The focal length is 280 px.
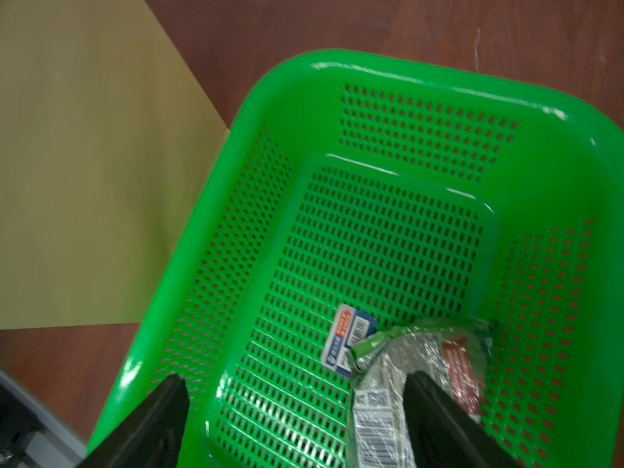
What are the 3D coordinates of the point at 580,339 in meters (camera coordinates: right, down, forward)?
(0.147, 0.054, 0.160)

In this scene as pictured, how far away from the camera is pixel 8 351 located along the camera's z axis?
311mm

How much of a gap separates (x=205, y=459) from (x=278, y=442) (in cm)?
6.8

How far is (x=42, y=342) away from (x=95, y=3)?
339mm

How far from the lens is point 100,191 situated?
0.581 feet

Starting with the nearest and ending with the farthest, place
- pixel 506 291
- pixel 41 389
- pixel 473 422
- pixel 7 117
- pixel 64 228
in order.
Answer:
pixel 473 422 < pixel 7 117 < pixel 64 228 < pixel 506 291 < pixel 41 389

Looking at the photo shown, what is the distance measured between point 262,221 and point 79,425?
0.912 ft

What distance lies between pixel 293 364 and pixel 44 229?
0.672ft

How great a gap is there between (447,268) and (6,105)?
0.304 metres

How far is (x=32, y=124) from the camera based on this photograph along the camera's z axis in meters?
0.134

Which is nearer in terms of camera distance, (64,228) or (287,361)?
(64,228)

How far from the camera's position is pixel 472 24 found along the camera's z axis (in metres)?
0.316

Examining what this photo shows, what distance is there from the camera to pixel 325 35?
34.5 cm

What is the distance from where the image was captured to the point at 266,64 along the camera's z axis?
0.349 meters

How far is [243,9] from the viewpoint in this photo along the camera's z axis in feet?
1.239

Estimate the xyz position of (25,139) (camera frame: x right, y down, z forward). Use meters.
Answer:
(-0.143, -0.044, 0.133)

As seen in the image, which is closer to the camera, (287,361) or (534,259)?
(534,259)

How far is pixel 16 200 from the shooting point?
133mm

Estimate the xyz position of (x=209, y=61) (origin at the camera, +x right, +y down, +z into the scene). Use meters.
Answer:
(-0.136, -0.214, 0.365)

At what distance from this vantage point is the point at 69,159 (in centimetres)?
15.5

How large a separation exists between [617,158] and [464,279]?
12.1cm

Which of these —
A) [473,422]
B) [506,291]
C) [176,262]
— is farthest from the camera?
[506,291]
